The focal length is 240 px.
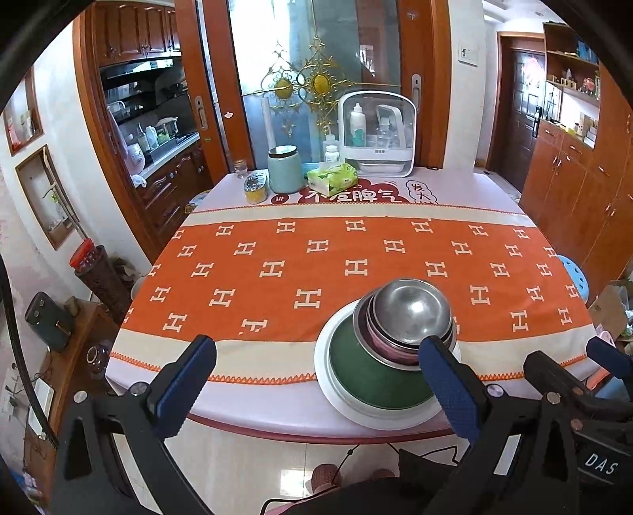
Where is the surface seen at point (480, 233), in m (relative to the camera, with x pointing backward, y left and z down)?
(-0.534, -0.440, -0.092)

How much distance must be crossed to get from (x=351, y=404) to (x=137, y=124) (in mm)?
1926

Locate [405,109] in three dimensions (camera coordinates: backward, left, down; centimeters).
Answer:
(-61.6, -28.9, -50.6)

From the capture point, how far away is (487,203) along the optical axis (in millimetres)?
641

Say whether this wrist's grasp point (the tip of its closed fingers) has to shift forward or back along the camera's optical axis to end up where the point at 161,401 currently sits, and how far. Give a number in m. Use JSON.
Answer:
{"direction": "back", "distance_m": 0.070}

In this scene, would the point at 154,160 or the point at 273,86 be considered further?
the point at 154,160

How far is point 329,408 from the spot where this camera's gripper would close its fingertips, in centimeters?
23.6

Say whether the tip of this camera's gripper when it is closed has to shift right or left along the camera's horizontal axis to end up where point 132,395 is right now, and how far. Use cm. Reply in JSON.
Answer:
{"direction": "left", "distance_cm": 6.3}

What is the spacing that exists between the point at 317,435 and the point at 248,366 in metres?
0.151

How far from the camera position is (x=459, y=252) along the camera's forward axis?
0.492 meters

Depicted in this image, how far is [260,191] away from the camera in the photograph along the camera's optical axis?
69.8cm

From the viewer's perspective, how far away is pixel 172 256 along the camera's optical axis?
57.0 cm

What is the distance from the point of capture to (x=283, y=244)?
0.559m

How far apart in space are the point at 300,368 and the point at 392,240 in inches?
13.85

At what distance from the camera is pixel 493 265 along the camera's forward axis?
455mm

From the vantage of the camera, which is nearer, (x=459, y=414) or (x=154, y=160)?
(x=459, y=414)

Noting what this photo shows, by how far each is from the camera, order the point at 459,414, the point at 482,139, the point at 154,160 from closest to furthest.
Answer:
the point at 459,414 → the point at 154,160 → the point at 482,139

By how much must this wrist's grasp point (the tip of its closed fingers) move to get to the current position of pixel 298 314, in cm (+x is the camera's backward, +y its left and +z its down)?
(-28.9, 2.8, 4.5)

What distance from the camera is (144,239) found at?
3.984 ft

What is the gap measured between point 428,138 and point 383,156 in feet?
0.870

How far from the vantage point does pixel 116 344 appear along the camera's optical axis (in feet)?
1.249

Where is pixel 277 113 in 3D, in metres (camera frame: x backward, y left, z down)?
(-0.795, 0.142, -0.598)

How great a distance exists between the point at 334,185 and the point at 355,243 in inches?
9.35

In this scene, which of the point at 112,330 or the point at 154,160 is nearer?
the point at 112,330

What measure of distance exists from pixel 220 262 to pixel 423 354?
511mm

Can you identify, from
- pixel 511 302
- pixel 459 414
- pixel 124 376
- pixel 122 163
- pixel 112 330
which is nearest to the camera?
pixel 459 414

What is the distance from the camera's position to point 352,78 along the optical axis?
672 mm
